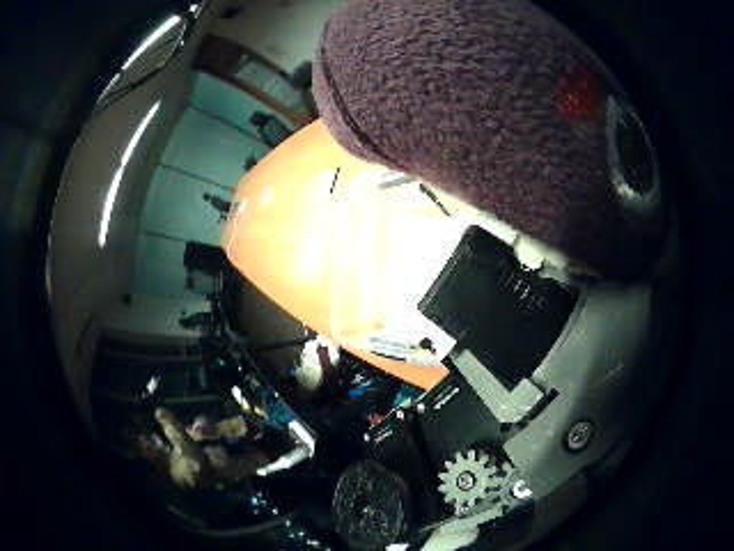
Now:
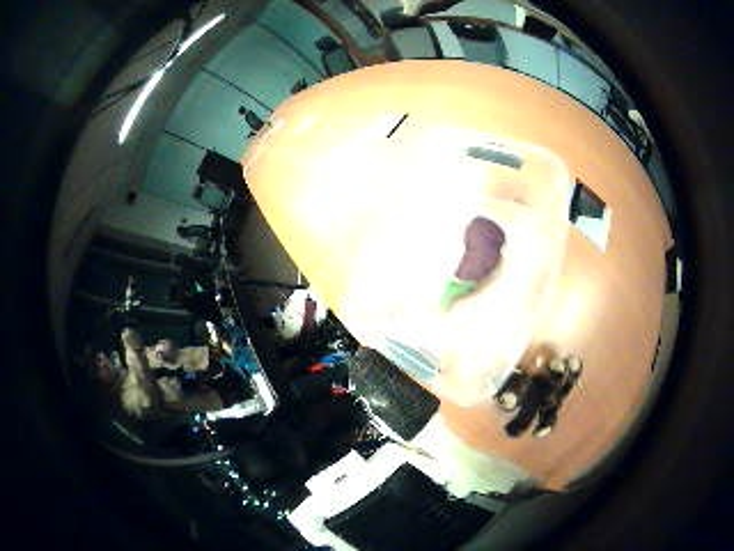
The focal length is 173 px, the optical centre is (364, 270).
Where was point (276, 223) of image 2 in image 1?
[270, 290]
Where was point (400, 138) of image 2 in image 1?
[340, 190]
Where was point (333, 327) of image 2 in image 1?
[349, 363]
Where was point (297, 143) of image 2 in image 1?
[265, 217]
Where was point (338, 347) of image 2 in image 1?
[360, 380]
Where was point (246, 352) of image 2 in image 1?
[277, 406]
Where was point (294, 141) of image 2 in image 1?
[262, 216]
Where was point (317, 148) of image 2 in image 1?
[283, 217]
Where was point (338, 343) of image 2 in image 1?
[358, 376]
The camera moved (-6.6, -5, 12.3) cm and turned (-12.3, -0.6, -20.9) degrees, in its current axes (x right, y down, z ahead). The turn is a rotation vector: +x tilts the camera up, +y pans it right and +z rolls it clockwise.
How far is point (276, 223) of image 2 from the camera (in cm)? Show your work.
In image 1: (270, 290)
Lens distortion: too large to triangulate
Depth by eye: about 84.1 cm
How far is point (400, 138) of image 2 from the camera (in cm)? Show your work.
In image 1: (340, 190)
Lens distortion: too large to triangulate
Depth by eye: about 52.5 cm
